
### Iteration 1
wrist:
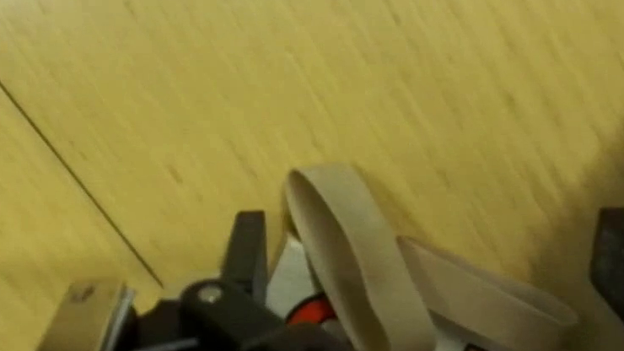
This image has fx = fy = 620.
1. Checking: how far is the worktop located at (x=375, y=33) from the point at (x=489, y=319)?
approx 8 centimeters
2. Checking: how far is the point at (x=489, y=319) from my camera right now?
About 17 centimeters from the camera.
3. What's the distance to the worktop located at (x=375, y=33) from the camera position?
The camera is 16 centimeters from the worktop located at (x=375, y=33).

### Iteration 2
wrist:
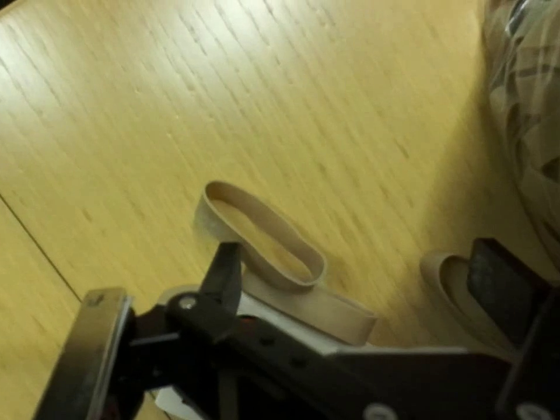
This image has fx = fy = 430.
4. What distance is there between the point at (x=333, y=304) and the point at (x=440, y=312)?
I'd say 5 centimeters.
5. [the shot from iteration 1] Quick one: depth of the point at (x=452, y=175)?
I'd estimate 17 centimeters.
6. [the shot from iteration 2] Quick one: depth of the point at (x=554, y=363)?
9 centimeters or so.

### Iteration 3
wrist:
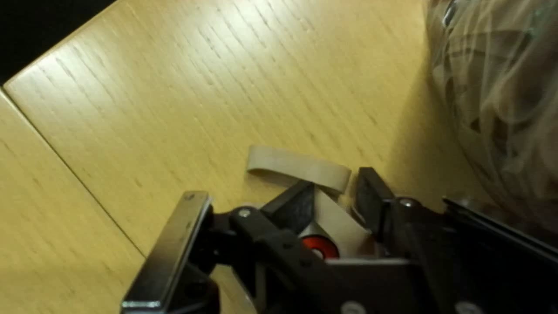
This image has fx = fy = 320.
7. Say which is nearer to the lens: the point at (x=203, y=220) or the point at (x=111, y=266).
Going with the point at (x=203, y=220).

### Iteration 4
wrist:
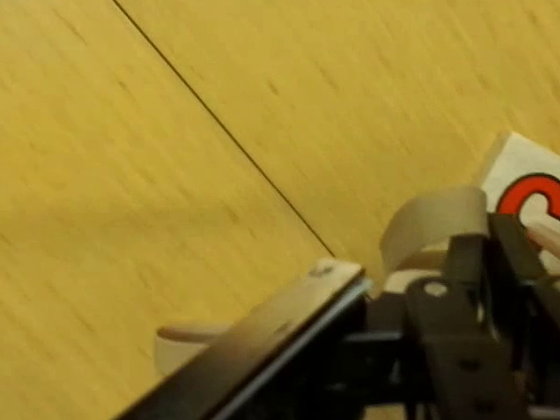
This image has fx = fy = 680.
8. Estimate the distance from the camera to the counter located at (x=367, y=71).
The counter located at (x=367, y=71) sits about 23 centimeters away.
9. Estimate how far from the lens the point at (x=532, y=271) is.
The point at (x=532, y=271) sits about 14 centimeters away.
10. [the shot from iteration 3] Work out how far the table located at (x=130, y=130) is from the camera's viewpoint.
That's 16 centimeters.
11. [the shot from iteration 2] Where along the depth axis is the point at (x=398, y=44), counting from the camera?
About 17 centimeters from the camera.
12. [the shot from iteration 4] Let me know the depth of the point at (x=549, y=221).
The depth is 24 centimeters.
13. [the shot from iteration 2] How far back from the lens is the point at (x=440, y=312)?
The depth is 18 centimeters.
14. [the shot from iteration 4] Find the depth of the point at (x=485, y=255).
Around 15 centimeters.
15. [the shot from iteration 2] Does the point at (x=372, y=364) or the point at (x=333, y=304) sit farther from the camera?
My answer is the point at (x=333, y=304).
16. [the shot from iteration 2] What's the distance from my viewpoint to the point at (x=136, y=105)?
Roughly 16 centimeters.
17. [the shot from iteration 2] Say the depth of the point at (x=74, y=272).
That's 16 centimeters.
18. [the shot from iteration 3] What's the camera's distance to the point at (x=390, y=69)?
I'd estimate 17 centimeters.
